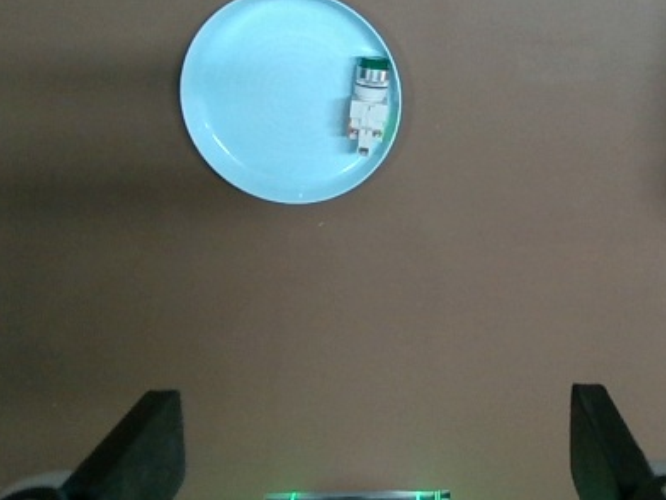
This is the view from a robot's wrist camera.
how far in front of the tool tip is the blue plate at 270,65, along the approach 40.4 cm.
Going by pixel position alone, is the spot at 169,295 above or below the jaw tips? Above.
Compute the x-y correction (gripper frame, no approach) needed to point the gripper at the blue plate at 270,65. 11.8 cm left, then 10.1 cm up.
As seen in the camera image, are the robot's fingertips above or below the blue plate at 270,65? Below.
